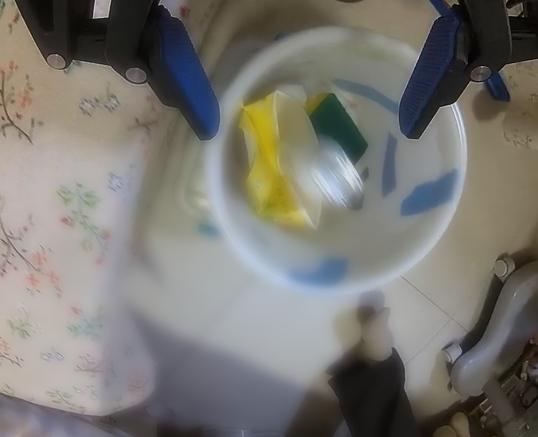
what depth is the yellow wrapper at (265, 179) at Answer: About 27.5 centimetres.
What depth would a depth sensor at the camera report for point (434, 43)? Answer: About 6.7 centimetres.
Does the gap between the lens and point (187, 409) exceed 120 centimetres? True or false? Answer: False.
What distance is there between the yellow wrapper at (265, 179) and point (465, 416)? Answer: About 141.5 centimetres.
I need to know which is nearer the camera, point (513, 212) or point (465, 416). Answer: Point (513, 212).
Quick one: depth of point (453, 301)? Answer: About 69.8 centimetres.
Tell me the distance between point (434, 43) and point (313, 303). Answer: About 58.8 centimetres.
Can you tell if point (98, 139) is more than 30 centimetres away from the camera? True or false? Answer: False.
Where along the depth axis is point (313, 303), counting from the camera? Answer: About 60.6 centimetres.
